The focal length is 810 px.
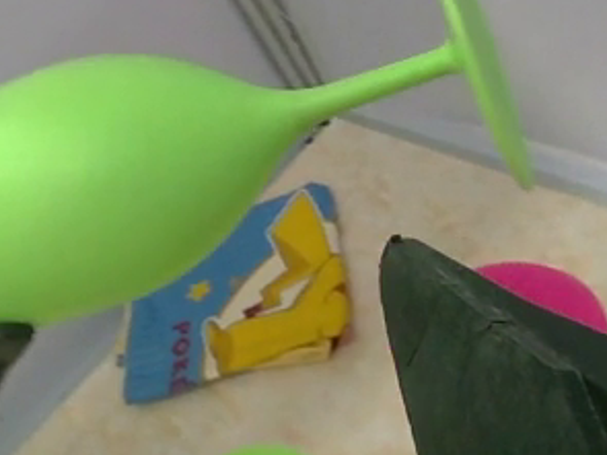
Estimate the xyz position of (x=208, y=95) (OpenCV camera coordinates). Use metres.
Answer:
(-0.026, -0.037, 0.221)

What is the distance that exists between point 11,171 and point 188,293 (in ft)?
2.083

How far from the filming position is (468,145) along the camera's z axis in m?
0.823

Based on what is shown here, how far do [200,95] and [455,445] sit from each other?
12.8cm

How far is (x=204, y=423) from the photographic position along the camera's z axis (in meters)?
0.744

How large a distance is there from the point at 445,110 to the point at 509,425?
0.755 meters

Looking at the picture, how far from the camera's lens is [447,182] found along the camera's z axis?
80.7 cm

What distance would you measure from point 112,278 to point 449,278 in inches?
4.98

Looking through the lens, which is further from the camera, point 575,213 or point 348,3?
point 348,3

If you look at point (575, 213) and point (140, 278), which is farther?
point (575, 213)

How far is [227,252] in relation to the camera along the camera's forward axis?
0.851m

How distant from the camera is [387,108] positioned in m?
0.903

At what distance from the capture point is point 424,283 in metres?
0.134

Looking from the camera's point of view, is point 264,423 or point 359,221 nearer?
point 264,423

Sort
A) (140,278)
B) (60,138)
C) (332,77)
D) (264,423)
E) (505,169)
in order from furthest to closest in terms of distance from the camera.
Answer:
(332,77) > (505,169) > (264,423) > (140,278) > (60,138)

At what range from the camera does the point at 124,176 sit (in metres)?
0.211

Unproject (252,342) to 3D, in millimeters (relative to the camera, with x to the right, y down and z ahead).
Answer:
(-49, 105, 757)

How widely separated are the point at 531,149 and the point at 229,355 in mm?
337

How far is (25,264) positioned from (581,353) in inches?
6.37

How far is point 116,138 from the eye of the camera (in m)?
0.211

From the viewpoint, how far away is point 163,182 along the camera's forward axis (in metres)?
0.214

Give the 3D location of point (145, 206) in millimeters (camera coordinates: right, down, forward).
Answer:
(-43, -5, 215)

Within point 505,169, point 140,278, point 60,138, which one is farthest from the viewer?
point 505,169
